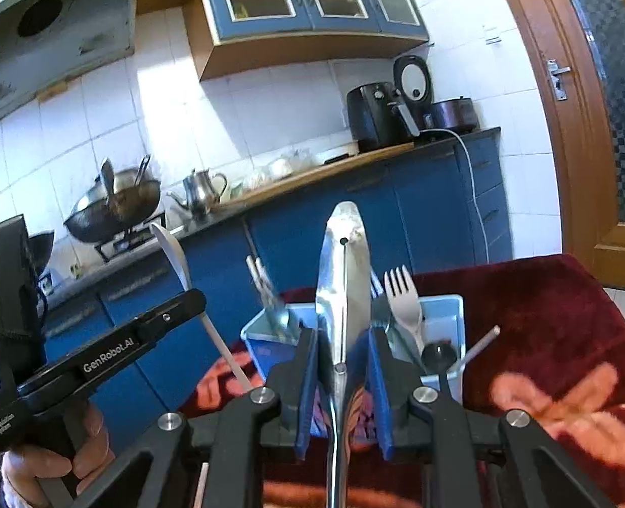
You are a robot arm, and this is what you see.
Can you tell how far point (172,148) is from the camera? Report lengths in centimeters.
Roughly 104.2 cm.

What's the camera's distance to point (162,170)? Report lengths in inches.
Roughly 40.6 in.

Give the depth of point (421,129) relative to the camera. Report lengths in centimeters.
Roughly 118.5 cm.

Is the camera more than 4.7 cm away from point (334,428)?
Yes.

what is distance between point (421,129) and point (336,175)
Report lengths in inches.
Roughly 25.2 in.

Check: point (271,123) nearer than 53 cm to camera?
No.

